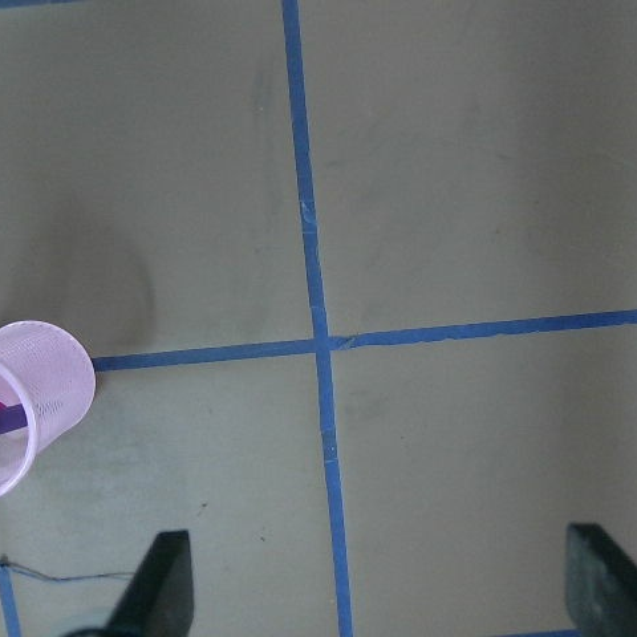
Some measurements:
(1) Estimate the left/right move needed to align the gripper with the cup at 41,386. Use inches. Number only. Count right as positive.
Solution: -7
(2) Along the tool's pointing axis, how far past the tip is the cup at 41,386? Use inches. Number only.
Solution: 8
